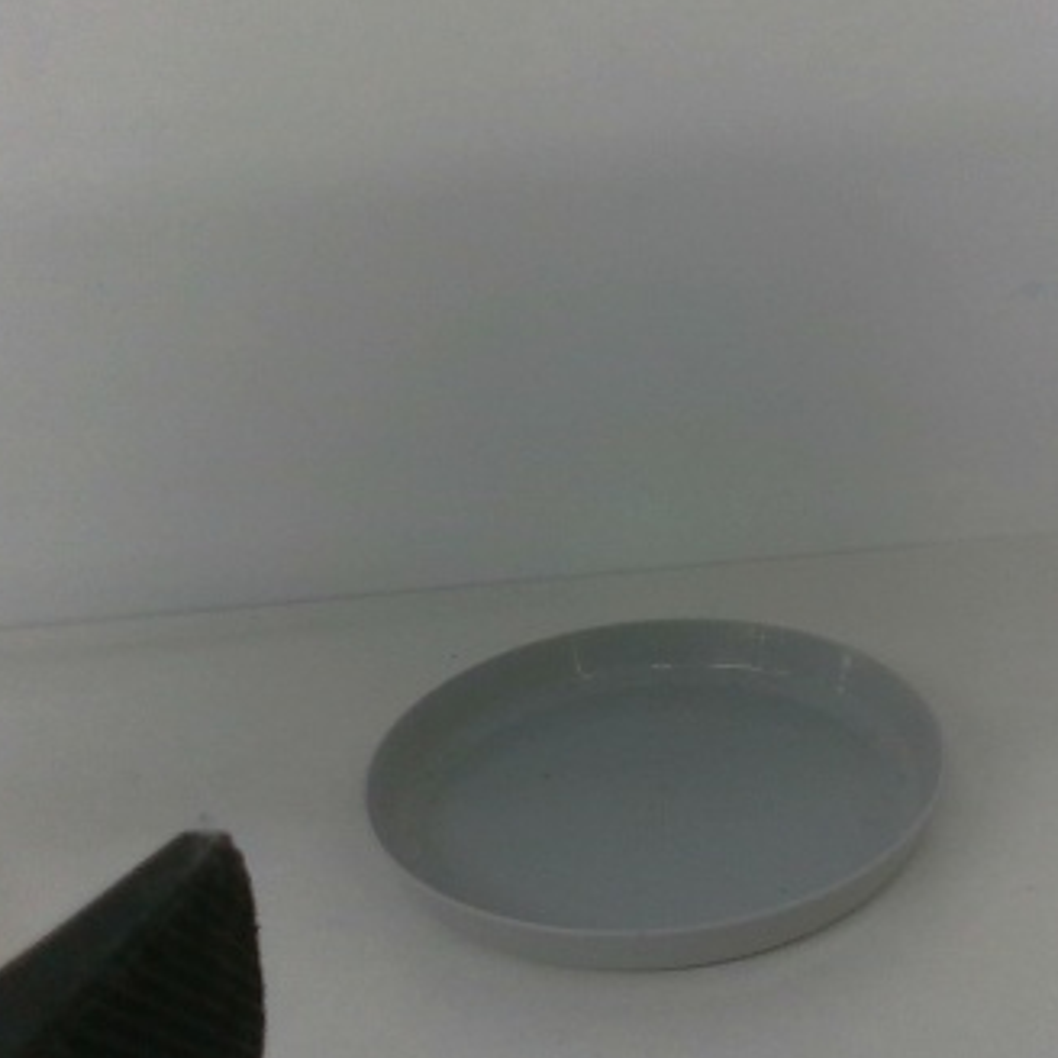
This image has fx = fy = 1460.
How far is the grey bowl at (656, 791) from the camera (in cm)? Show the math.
Actual size ~ 18.0 cm
Edge pixels: (369, 793), (933, 793)
Size in pixels = 933 - 369 = 564 px
Depth = focal length * actual size / size in pixels = 1460 * 18.0 / 564 = 46.6 cm
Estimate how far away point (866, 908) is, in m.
0.43
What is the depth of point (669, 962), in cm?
40.5
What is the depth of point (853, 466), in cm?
64.7
